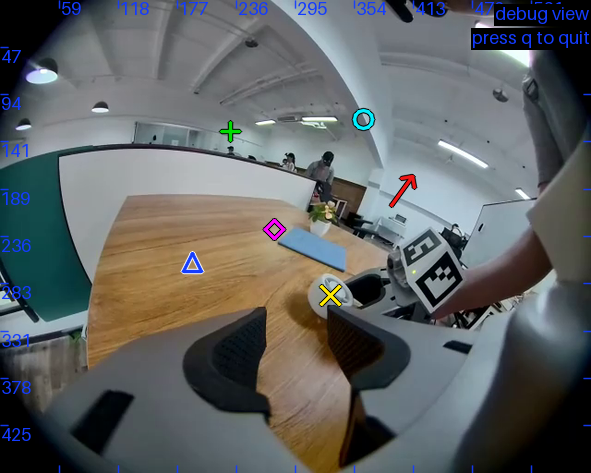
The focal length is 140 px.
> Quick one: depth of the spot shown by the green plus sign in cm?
492.9
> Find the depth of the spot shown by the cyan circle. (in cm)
158.5
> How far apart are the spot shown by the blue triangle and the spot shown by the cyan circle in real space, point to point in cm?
256.0
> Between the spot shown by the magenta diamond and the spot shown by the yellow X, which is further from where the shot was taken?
spot shown by the magenta diamond
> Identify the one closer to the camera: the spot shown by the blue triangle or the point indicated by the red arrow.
spot shown by the blue triangle
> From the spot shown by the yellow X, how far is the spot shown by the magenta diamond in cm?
36.1
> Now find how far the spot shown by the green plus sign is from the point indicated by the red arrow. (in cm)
709.0
